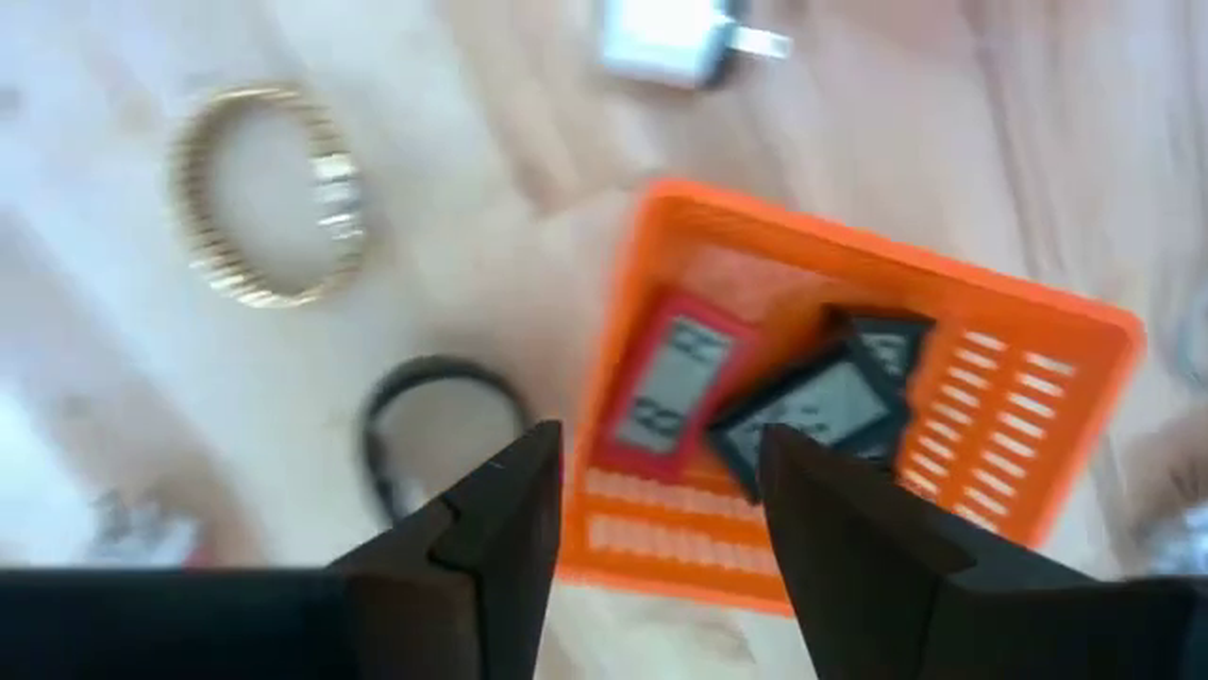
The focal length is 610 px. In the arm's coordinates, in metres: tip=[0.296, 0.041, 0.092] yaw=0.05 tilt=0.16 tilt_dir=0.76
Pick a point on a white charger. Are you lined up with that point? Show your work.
White charger: pixel (669, 38)
Going straight down, the gripper lands at: (620, 363)
Error right in the image ≈ 0.015 m
Error up in the image ≈ 0.082 m
Image right, in the arm's axes = (cos(yaw), sin(yaw)) = (cos(0.05), sin(0.05)) = (0.999, 0.050)
Image up, in the arm's axes = (-sin(yaw), cos(yaw)) = (-0.050, 0.999)
Move = error right * image right + error up * image up = 0.015 * (0.999, 0.050) + 0.082 * (-0.050, 0.999) = (0.011, 0.083) m
Goal = tip + move = (0.296, 0.041) + (0.011, 0.083) = (0.307, 0.124) m
Distance to move = sqrt(0.011^2 + 0.083^2) = 0.084 m
Lined up (within 0.02 m)? 0.084 >= 0.02, so no
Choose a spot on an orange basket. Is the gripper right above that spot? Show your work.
Orange basket: pixel (1029, 352)
Going straight down, the gripper lands at: (620, 363)
Error right in the image ≈ 0.136 m
Error up in the image ≈ -0.008 m
Image right, in the arm's axes = (cos(yaw), sin(yaw)) = (cos(0.05), sin(0.05)) = (0.999, 0.050)
Image up, in the arm's axes = (-sin(yaw), cos(yaw)) = (-0.050, 0.999)
Move = error right * image right + error up * image up = 0.136 * (0.999, 0.050) + (-0.008) * (-0.050, 0.999) = (0.136, -0.001) m
Goal = tip + move = (0.296, 0.041) + (0.136, -0.001) = (0.432, 0.040) m
Distance to move = sqrt(0.136^2 + (-0.001)^2) = 0.136 m
Lined up (within 0.02 m)? 0.136 >= 0.02, so no
